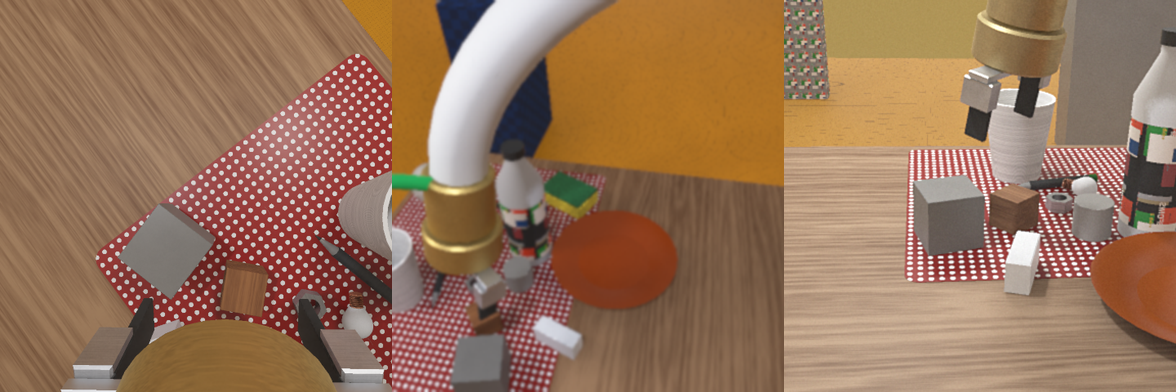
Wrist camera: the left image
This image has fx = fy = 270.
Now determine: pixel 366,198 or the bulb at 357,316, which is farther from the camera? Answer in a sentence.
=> In this photo, of pixel 366,198 and the bulb at 357,316, the more distant one is the bulb at 357,316.
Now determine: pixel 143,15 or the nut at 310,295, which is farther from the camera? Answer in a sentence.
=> In this photo, of pixel 143,15 and the nut at 310,295, the more distant one is pixel 143,15.
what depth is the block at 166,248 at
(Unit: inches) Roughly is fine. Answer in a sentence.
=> The block at 166,248 is at a depth of 9 inches.
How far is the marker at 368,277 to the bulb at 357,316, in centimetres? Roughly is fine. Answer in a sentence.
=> Going straight from the marker at 368,277 to the bulb at 357,316 covers 4 centimetres.
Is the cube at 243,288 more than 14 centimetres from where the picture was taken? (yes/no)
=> yes
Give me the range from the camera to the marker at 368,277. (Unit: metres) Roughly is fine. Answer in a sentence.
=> Seen from the camera, the marker at 368,277 lies at a depth of 0.25 metres.
